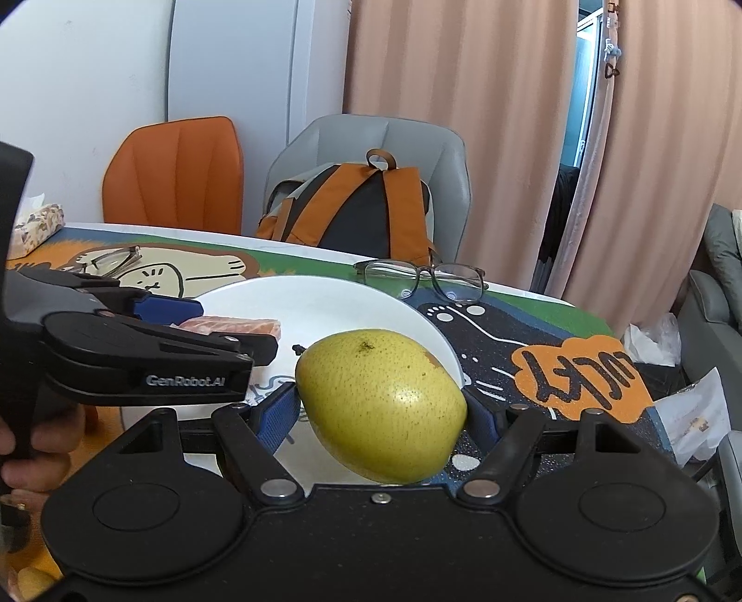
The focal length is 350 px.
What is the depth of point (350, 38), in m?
1.072
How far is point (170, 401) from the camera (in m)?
0.102
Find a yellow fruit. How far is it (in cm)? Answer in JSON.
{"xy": [385, 408], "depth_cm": 10.4}
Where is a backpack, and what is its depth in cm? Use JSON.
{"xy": [367, 210], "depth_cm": 62.9}
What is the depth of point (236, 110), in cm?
86.9
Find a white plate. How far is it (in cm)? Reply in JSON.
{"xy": [313, 308], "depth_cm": 26.2}
